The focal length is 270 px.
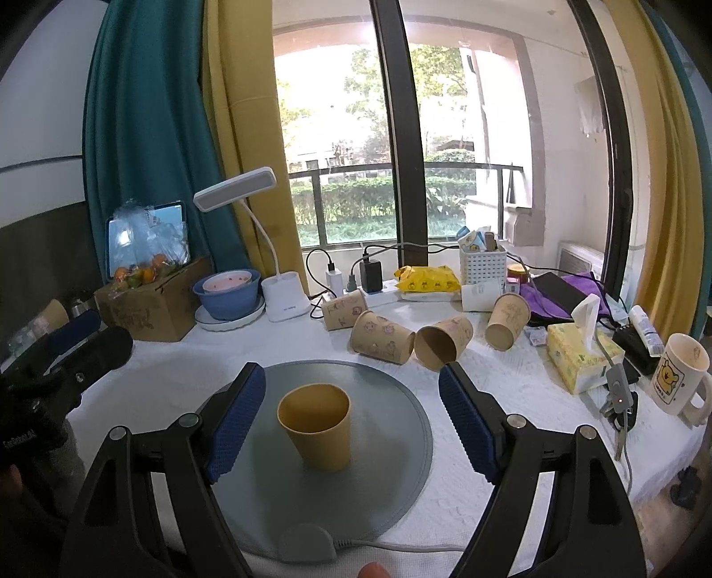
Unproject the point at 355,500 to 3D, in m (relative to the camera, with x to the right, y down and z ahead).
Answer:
(0.003, 0.202, 0.210)

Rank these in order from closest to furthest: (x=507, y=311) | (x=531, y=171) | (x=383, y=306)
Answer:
1. (x=507, y=311)
2. (x=383, y=306)
3. (x=531, y=171)

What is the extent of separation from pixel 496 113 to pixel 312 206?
5.662 feet

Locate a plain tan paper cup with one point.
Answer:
[316,427]

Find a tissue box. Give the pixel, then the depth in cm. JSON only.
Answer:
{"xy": [578, 356], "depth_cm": 26.4}

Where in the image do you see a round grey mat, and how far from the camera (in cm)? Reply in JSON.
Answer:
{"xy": [396, 427], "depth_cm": 29.6}

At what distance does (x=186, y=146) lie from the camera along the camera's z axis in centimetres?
53.5

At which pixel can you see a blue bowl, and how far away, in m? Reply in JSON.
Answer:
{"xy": [227, 293], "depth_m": 0.530}

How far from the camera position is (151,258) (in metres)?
0.529

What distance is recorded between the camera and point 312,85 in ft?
5.099

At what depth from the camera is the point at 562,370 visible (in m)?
0.294

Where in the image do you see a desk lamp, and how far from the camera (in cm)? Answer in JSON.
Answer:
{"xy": [285, 297], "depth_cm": 61.7}

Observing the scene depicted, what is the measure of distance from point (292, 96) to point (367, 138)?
65.1cm

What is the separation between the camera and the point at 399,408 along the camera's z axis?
1.063 feet

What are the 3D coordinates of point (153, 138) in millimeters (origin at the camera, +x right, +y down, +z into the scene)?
(-522, -403, 491)

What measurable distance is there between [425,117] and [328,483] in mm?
2309

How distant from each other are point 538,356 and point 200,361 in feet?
1.933

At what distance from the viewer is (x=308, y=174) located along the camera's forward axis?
1.971 metres

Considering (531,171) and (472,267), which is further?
(531,171)

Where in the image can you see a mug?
(676, 373)

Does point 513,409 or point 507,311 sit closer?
point 513,409

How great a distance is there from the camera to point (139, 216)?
524 mm

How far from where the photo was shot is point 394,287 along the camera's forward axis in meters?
0.643
